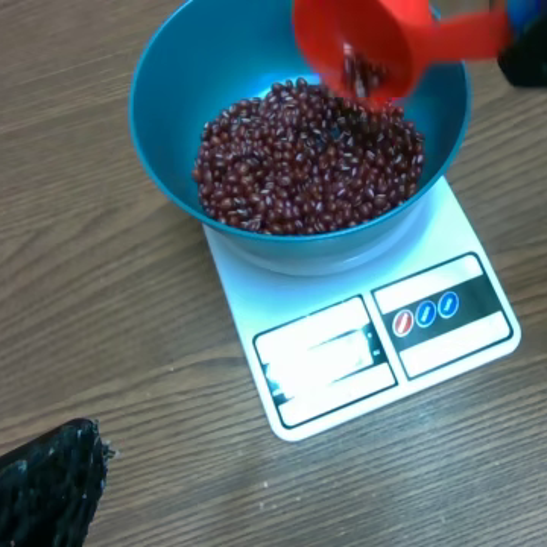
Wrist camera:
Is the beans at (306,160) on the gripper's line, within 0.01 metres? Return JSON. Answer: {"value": false}
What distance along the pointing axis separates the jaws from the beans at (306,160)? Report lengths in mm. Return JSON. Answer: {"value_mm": 213}
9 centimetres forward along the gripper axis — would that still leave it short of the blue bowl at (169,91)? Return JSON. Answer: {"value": true}
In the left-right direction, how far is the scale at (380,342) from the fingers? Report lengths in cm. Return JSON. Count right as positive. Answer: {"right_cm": 2.0}
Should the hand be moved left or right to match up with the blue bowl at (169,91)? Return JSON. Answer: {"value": "left"}
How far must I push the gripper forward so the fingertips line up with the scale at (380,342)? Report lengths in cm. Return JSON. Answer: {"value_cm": 16.5}
